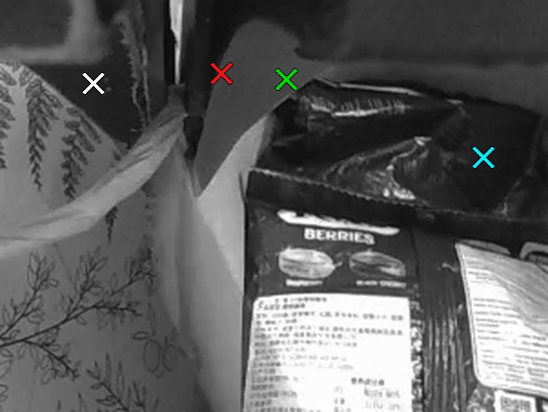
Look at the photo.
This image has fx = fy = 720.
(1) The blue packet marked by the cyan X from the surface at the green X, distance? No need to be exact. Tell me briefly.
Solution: Roughly 22 cm in a straight line.
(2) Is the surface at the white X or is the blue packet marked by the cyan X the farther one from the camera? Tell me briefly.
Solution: I think the blue packet marked by the cyan X.
